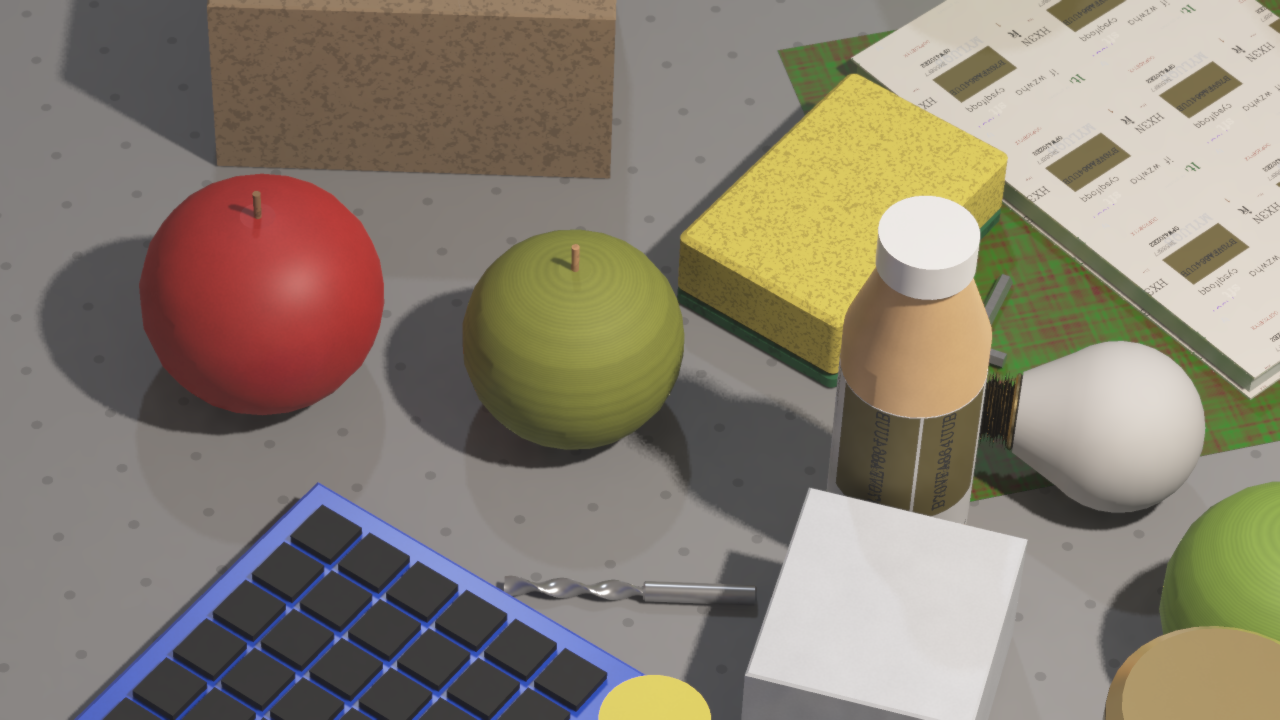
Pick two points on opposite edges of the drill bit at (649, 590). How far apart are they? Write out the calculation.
True span ≈ 7.9 cm
Endpoints: (504, 585), (756, 595)
Apparent span = sqrt((756 - 504)^2 + (595 - 585)^2) = 252 px
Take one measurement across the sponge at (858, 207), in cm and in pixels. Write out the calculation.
True span ≈ 10.5 cm
Endpoints: (735, 334), (944, 121)
Apparent span = sqrt((944 - 735)^2 + (334 - 121)^2) = 298 px
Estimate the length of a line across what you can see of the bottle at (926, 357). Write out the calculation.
True span ≈ 4.4 cm
Endpoints: (841, 346), (987, 365)
Apparent span = sqrt((987 - 841)^2 + (365 - 346)^2) = 147 px
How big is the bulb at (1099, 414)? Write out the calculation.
True span ≈ 6.1 cm
Endpoints: (1027, 370), (1191, 471)
Apparent span = sqrt((1191 - 1027)^2 + (471 - 370)^2) = 193 px
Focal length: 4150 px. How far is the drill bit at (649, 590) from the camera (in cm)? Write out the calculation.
Depth = focal length * true span / apparent span = 4150 * 7.9 / 252 = 130.1 cm
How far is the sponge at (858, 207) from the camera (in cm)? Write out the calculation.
Depth = focal length * true span / apparent span = 4150 * 10.5 / 298 = 146.2 cm
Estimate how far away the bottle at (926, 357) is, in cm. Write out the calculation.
Depth = focal length * true span / apparent span = 4150 * 4.4 / 147 = 124.2 cm
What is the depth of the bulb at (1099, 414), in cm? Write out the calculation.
Depth = focal length * true span / apparent span = 4150 * 6.1 / 193 = 131.2 cm
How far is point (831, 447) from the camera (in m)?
1.295
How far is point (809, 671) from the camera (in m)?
1.230
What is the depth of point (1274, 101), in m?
1.450
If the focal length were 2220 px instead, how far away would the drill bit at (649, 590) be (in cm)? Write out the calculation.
Depth = focal length * true span / apparent span = 2220 * 7.9 / 252 = 69.6 cm
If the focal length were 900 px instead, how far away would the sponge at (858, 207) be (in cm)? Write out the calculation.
Depth = focal length * true span / apparent span = 900 * 10.5 / 298 = 31.7 cm
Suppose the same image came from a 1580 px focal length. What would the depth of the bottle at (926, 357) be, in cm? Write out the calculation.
Depth = focal length * true span / apparent span = 1580 * 4.4 / 147 = 47.3 cm
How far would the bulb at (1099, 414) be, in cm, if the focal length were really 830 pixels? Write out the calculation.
Depth = focal length * true span / apparent span = 830 * 6.1 / 193 = 26.2 cm
